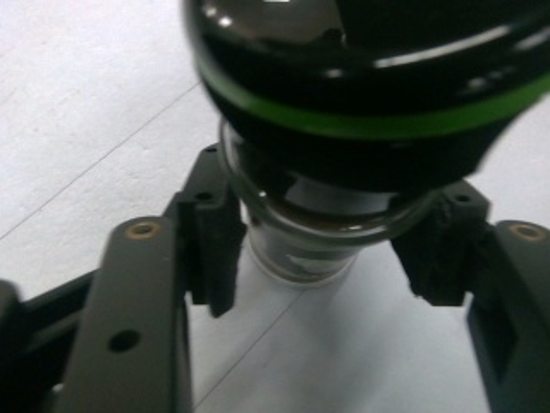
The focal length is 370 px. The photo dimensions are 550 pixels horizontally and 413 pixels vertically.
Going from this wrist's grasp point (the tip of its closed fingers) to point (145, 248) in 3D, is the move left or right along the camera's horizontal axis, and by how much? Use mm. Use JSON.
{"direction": "left", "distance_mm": 32}

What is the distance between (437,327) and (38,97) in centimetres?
18.3

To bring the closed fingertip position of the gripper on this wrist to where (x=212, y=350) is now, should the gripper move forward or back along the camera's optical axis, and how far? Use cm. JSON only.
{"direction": "forward", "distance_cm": 2.1}

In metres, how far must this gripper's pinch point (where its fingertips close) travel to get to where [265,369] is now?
0.064

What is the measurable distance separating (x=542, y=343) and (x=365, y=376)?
0.085 metres

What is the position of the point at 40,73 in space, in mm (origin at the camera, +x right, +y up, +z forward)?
(-100, 57, 163)

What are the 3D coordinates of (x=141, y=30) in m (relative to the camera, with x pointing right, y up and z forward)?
(-0.060, 0.079, 0.170)

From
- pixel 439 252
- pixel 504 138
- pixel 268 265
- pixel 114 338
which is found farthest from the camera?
pixel 504 138

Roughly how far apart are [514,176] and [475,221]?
0.312 feet

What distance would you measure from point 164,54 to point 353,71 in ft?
0.489

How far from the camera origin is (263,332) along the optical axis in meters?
0.130

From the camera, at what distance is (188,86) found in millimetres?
161

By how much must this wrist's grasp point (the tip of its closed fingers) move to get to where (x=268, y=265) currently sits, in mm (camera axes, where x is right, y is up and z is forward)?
(-11, -22, 4)

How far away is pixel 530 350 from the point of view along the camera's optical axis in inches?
2.10

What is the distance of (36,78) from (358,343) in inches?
6.66

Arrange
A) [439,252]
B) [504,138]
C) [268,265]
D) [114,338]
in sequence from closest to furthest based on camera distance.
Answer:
[114,338] → [439,252] → [268,265] → [504,138]

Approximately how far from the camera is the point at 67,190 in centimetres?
14.6

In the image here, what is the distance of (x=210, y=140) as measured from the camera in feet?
0.503

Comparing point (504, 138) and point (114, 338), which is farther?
point (504, 138)

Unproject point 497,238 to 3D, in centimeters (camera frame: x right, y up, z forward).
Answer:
(4.2, -0.6, 6.8)

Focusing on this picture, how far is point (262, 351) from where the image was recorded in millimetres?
128

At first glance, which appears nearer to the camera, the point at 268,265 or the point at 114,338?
the point at 114,338

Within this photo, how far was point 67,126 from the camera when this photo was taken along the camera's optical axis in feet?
0.509

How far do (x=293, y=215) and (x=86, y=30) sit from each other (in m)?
0.158

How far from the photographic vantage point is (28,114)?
0.157m

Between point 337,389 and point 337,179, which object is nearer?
point 337,179

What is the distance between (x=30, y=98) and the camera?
159 millimetres
